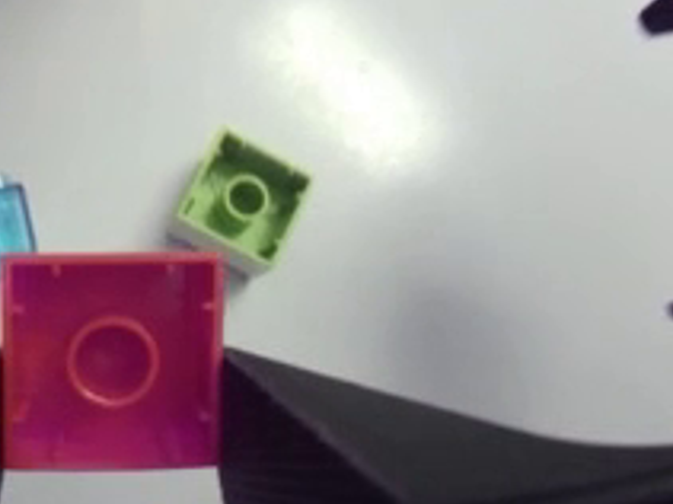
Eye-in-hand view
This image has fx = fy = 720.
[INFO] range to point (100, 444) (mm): 99
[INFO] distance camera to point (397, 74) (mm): 261
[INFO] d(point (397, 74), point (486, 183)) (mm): 51
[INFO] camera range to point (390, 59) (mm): 261
